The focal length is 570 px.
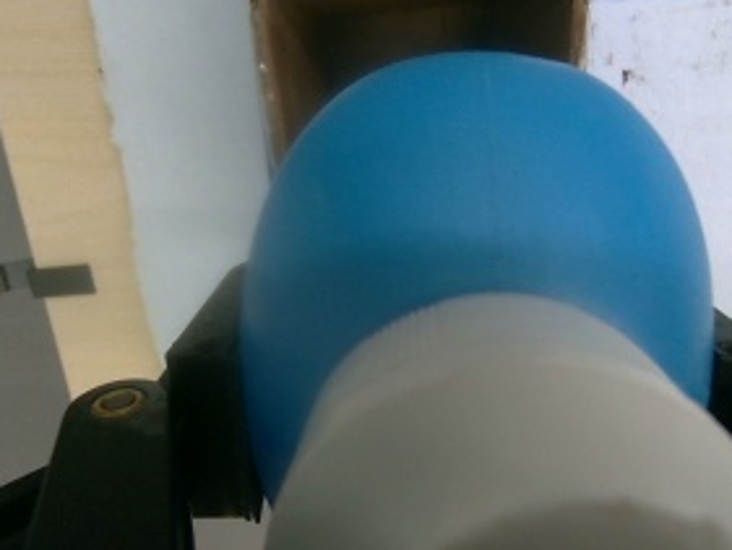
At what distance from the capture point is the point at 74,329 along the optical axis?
41.7cm

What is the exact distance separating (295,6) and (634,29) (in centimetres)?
20.1

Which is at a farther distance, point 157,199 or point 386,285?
point 157,199

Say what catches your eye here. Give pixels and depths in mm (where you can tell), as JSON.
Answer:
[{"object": "bottle", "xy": [470, 225], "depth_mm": 79}, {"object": "white cap", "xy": [524, 473]}]

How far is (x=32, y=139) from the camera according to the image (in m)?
0.372

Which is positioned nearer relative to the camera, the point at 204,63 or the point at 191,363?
the point at 191,363

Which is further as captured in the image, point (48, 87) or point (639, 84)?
point (48, 87)

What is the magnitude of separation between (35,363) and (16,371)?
0.157 ft

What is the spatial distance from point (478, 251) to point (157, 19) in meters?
0.320

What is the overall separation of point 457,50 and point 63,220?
28.0 centimetres

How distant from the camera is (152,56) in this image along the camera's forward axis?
335mm

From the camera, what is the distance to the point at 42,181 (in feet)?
1.249

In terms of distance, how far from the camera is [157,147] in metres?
0.351

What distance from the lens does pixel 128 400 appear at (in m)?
0.087

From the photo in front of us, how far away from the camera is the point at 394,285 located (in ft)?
0.261

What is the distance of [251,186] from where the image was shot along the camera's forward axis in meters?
0.356

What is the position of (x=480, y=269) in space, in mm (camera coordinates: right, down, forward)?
(16, -1, 78)

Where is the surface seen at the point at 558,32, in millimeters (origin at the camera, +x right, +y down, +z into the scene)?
(62, -78, 180)
